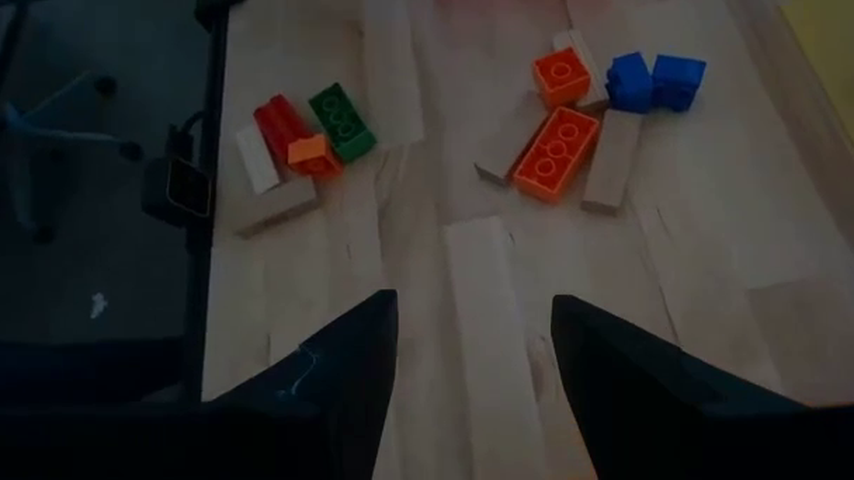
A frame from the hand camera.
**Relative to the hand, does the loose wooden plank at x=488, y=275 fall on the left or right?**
Confirmed: right.

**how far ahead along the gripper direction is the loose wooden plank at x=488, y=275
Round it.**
Estimated 8 inches.

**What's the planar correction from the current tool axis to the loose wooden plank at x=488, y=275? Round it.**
The gripper should go 1 inch to the right and 3 inches down.

